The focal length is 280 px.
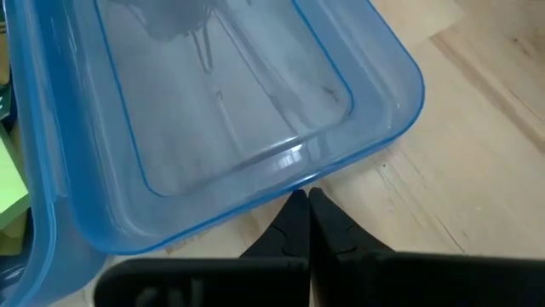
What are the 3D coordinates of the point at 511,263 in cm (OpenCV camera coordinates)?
(3.0, 1.4, 3.4)

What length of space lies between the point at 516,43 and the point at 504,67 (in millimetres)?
14

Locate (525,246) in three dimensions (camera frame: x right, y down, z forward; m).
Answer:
(0.093, 0.034, 0.102)

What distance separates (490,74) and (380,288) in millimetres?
127

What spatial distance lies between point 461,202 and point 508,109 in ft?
0.156

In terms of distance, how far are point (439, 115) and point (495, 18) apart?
5.7 cm

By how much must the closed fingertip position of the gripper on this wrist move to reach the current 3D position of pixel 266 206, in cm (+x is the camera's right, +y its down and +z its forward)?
(-1.4, 0.6, 1.9)

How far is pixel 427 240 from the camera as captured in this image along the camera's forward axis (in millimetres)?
105

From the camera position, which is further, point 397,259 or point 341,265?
point 341,265

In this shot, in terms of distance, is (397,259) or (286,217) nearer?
(397,259)

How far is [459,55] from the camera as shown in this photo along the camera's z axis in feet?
0.420

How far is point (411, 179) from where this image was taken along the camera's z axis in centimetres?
11.6

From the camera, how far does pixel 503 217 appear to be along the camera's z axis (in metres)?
0.105

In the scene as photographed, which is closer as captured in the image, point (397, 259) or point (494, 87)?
point (397, 259)

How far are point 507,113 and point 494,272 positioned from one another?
0.114 m

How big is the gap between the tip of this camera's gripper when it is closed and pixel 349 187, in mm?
25

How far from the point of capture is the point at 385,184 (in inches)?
4.60

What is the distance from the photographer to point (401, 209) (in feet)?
0.362

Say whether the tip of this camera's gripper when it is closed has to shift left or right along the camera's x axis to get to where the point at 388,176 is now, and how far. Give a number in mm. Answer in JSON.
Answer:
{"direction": "right", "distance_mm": 38}

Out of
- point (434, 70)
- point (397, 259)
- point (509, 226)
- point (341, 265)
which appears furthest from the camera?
point (434, 70)

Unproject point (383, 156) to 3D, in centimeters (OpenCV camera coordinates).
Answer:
(4.8, 0.1, 12.1)

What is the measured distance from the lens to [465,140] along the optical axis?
0.117m

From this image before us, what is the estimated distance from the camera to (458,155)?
0.115 metres

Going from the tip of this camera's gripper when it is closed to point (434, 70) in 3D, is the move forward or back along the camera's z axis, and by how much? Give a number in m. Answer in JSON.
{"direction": "forward", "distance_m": 0.019}

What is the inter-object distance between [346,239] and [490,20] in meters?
0.136

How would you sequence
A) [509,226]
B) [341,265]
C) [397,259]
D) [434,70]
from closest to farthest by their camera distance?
[397,259], [341,265], [509,226], [434,70]

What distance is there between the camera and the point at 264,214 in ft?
0.418
